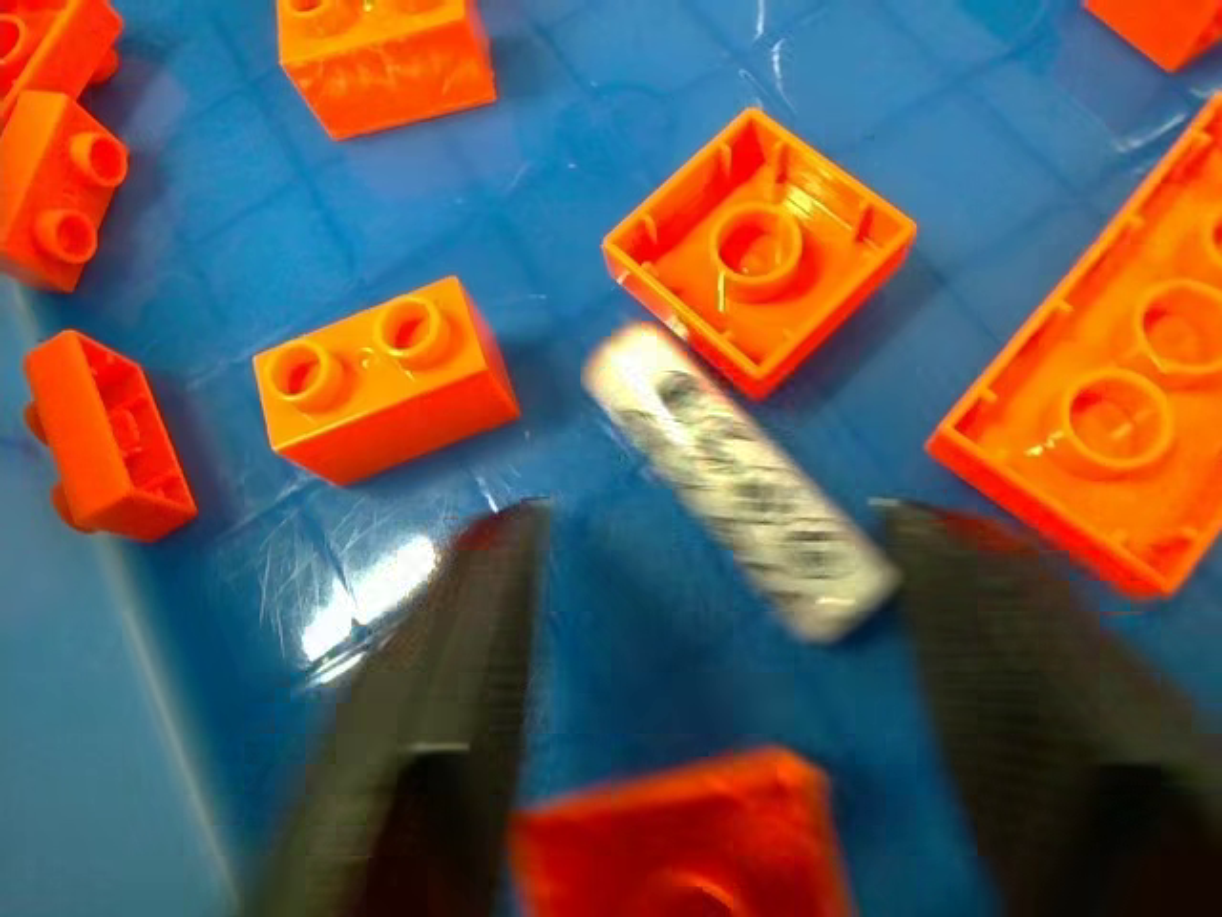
the battery at pixel (739, 478) grip opening	15 mm
the square brick at pixel (758, 243) camera distance	119 mm
the battery at pixel (739, 478) length	52 mm
